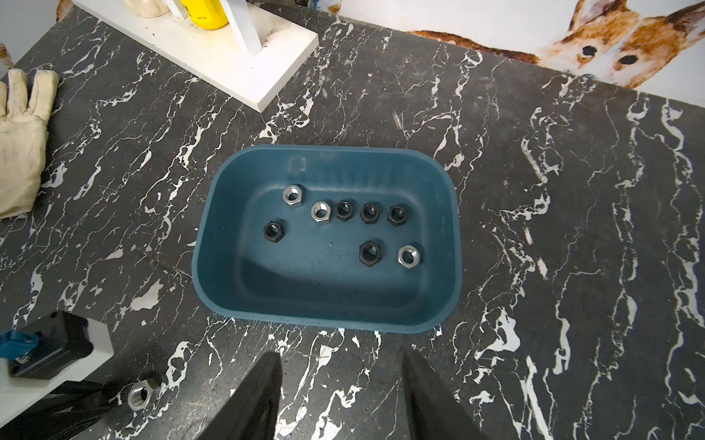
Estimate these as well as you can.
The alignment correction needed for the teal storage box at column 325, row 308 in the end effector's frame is 2 cm left and 11 cm down.
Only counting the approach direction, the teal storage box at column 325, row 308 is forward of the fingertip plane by 14 cm.
